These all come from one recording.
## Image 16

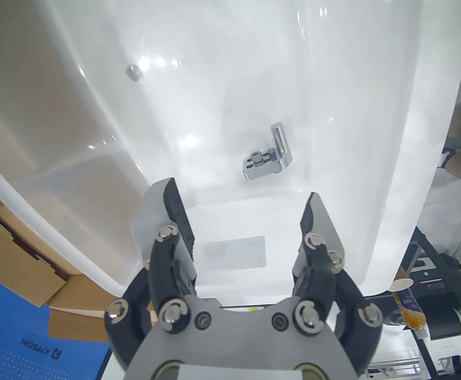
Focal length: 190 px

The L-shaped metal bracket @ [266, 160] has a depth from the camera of 0.158 m.
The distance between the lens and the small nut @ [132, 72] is 0.138 m.
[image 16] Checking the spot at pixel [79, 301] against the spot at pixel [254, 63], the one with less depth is the spot at pixel [254, 63].
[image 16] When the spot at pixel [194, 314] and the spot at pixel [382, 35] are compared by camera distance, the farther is the spot at pixel [382, 35].
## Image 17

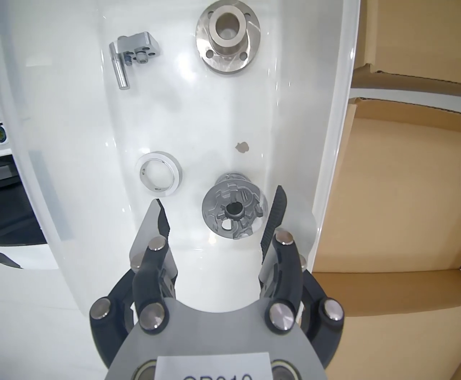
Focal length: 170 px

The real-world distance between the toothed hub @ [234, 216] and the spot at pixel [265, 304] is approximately 0.096 m.
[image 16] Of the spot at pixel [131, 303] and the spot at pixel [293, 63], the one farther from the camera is the spot at pixel [293, 63].
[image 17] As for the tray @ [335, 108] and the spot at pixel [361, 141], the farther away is the spot at pixel [361, 141].
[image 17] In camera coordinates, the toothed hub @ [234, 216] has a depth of 0.157 m.
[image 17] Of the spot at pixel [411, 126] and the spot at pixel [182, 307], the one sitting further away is the spot at pixel [411, 126].
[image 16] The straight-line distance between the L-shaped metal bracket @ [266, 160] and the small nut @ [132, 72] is 0.125 m.
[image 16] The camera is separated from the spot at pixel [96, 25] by 0.120 m.
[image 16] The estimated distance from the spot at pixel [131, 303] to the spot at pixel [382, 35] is 0.211 m.
